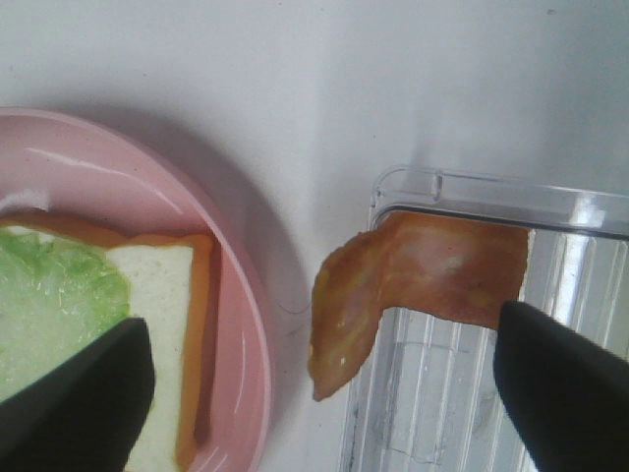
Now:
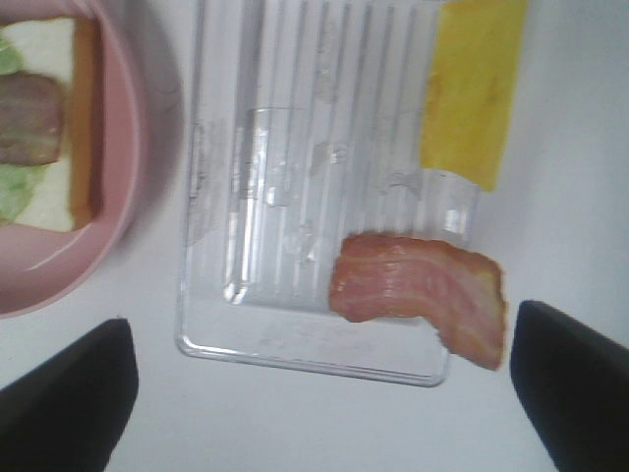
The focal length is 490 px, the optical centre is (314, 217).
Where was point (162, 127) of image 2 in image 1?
[284, 351]
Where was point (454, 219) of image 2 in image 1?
out of view
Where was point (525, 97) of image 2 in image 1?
out of view
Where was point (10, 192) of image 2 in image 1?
hidden
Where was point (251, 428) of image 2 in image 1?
out of view
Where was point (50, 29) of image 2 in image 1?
[166, 257]
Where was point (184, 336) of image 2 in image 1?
out of view
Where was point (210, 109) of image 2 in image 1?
hidden
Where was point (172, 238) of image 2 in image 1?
out of view
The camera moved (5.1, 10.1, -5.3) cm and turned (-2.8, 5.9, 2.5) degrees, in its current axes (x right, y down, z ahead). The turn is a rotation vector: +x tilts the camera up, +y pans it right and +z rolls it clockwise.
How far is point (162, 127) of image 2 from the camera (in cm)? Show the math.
Same point in image 1: (284, 351)
Lens distortion: small
Without the rotation = (284, 351) rotated by (2.8, -5.9, -2.5) degrees = (239, 329)
Parallax in y = 329 − 127 = 202 px
Pixels from centre = 329 − 217 = 112 px
Depth = (focal length × move down − pixels from centre × move ahead) / parallax = (490 × 10.1 − 112 × (-5.3)) / 202 = (4949 − (-593.6)) / 202 = 5542.6 / 202 = 27.4 cm
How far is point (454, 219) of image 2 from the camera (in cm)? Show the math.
Same point in image 1: out of view, so can't triangulate
Depth by eye ≈ 27.0 cm
